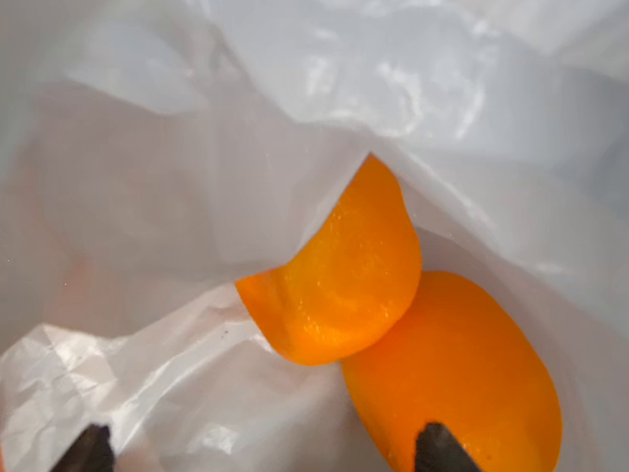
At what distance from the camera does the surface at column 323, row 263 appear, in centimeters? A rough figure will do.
15 cm
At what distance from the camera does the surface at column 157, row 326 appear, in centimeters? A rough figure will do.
19 cm
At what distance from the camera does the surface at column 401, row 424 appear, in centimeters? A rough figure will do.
18 cm
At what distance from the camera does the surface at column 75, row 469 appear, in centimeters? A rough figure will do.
8 cm
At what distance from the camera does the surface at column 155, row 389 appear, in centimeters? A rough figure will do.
19 cm
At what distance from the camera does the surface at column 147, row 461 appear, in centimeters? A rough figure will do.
19 cm
